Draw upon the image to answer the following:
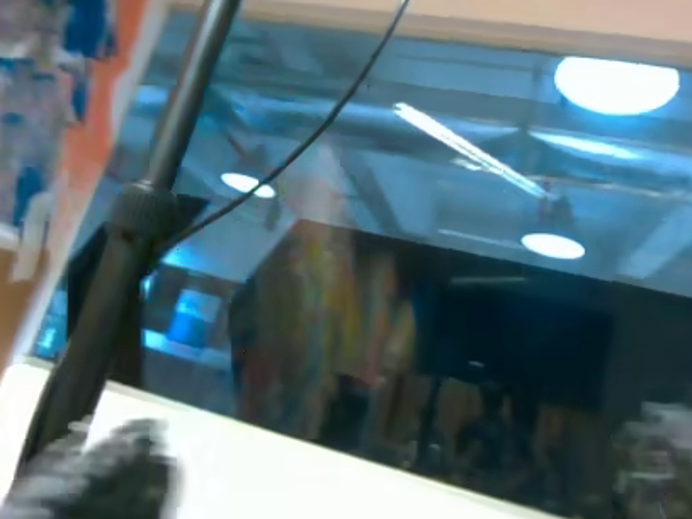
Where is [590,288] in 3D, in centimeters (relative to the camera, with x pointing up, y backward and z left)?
(-5.5, -102.1, -46.9)

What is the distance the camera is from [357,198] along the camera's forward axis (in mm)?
1221

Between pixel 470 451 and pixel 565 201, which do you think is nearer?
pixel 470 451

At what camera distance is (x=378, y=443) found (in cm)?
104.6

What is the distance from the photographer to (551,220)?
110.2cm

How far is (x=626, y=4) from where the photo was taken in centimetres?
109.8

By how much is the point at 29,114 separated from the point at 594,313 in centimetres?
130.6

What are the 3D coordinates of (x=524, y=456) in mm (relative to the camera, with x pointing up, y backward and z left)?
(-350, -960, -318)

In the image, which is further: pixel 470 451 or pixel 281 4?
pixel 281 4

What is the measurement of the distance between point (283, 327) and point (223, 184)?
15.27 inches

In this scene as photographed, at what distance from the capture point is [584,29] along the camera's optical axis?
3.645ft

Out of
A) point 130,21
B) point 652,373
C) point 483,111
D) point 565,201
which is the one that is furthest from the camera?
point 130,21

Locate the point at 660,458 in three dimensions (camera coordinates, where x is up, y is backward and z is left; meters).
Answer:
(-0.028, -0.075, -0.045)

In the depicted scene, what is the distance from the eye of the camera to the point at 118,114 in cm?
154.3

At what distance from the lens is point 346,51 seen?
4.324ft

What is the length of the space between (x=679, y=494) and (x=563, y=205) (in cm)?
112.6

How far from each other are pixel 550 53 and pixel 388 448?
0.89 meters

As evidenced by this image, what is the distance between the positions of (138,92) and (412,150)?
0.86 meters

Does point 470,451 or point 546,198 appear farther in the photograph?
point 546,198

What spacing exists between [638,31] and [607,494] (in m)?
0.90

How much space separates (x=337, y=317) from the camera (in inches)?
45.29

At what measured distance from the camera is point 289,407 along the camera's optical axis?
1120 mm

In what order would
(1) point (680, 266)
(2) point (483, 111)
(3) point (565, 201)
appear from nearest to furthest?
(1) point (680, 266) → (3) point (565, 201) → (2) point (483, 111)
